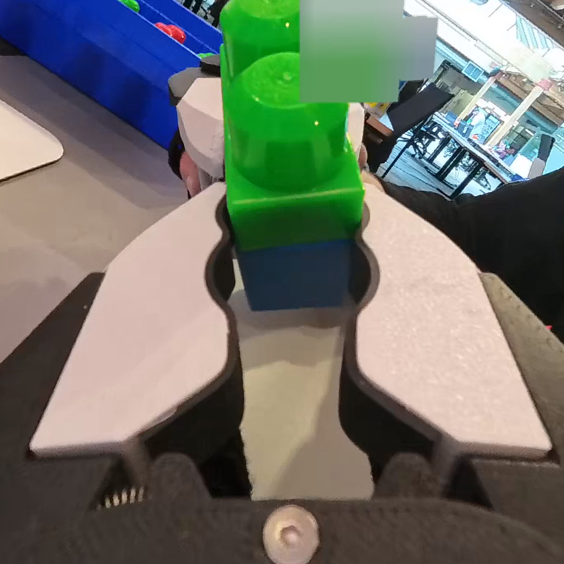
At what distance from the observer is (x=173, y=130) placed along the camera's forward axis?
44.2 centimetres

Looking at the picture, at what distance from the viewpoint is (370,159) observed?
2.218m

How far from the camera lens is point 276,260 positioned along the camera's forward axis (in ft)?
0.393

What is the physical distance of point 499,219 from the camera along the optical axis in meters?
0.456

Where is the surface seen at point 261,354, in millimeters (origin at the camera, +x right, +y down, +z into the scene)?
(-13, 45, 311)

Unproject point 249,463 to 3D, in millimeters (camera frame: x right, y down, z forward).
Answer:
(-15, 90, 245)

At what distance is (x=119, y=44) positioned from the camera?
0.405 meters

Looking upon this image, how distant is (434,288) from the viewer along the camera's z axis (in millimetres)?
88

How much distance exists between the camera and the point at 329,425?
0.979ft

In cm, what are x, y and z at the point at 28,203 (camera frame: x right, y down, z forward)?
(-16.2, -5.3, 28.8)

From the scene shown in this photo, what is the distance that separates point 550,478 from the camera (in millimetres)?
61

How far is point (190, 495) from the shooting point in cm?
6.0

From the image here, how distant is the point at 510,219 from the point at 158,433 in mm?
465
